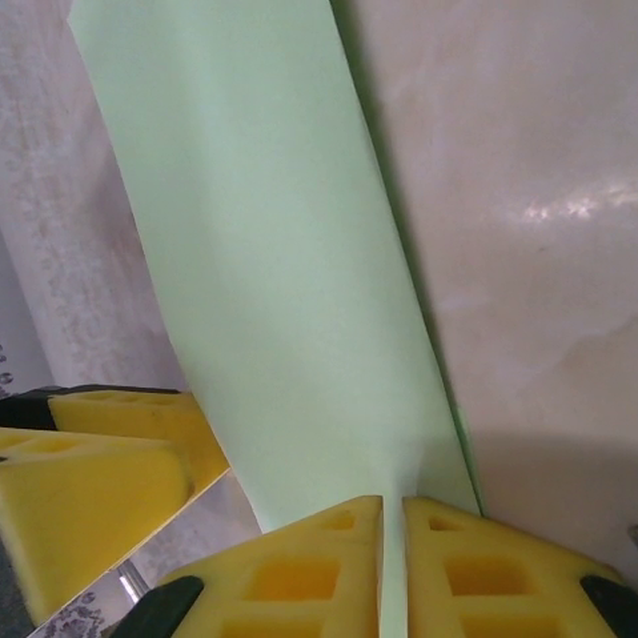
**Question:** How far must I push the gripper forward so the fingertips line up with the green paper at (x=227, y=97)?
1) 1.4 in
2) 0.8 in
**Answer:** 1) 1.4 in

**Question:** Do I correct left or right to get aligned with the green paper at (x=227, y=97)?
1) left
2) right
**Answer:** 1) left

